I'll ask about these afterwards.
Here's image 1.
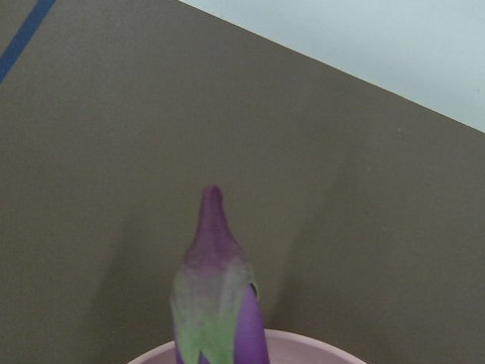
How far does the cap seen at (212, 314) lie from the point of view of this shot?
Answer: Roughly 5.1 inches.
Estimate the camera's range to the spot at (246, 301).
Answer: Roughly 5.3 inches.
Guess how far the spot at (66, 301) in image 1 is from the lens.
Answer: Roughly 9.6 inches.
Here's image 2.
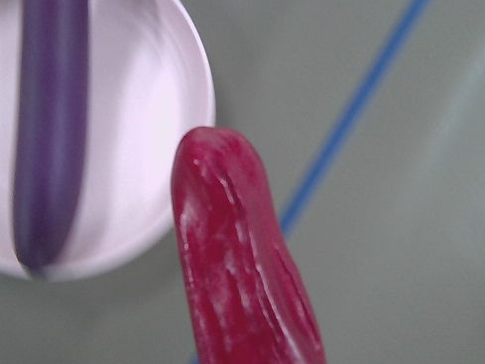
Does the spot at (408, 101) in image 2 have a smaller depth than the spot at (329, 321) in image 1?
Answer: No.
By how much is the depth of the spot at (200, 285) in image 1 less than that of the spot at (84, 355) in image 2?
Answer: 6.9 inches.
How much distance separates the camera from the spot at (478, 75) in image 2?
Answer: Roughly 12.5 inches.
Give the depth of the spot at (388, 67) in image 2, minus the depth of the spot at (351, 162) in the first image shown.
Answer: 2.7 inches.
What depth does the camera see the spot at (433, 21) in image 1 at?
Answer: Roughly 13.8 inches.
